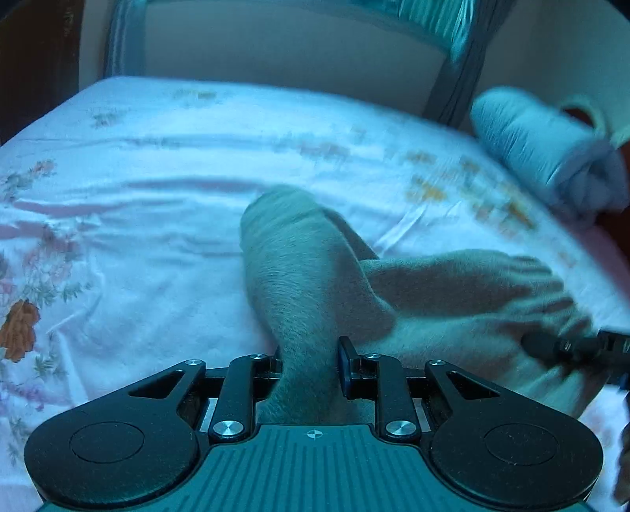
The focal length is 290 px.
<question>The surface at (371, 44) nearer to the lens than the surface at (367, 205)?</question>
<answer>No</answer>
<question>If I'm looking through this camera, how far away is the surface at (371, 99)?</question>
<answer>About 130.2 cm</answer>
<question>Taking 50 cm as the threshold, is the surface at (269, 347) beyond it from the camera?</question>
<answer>No</answer>
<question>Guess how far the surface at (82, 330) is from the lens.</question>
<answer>About 17.6 cm</answer>
